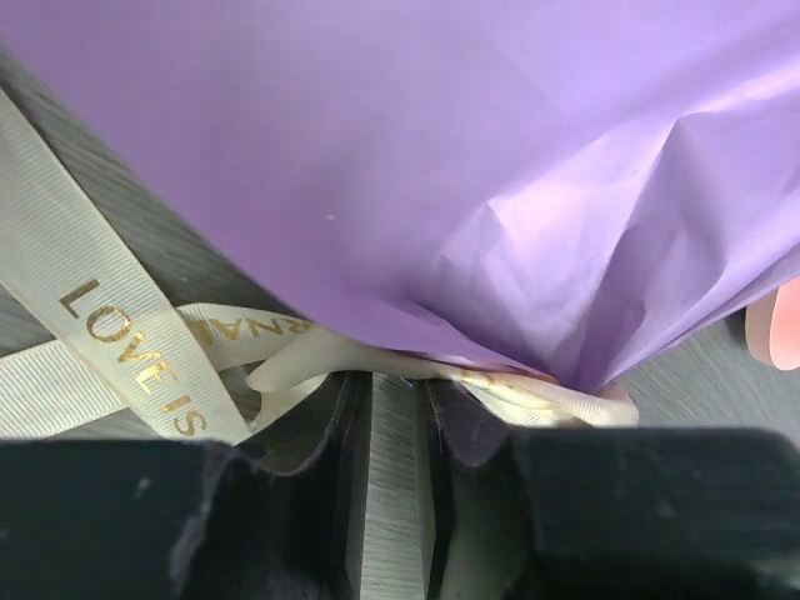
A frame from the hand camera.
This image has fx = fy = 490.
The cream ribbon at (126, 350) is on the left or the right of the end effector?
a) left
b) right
a)
